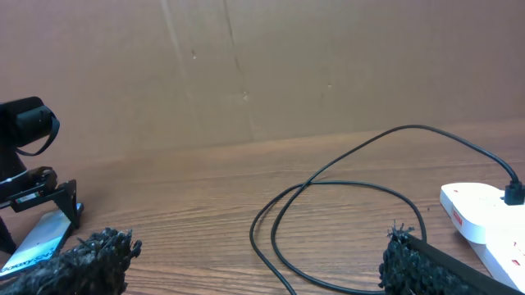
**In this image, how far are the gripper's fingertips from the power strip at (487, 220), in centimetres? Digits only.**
28

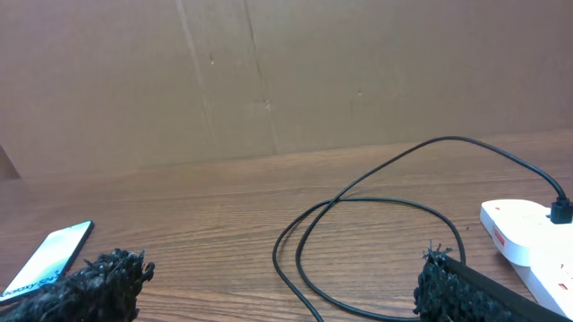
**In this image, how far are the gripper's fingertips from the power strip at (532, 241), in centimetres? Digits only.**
28

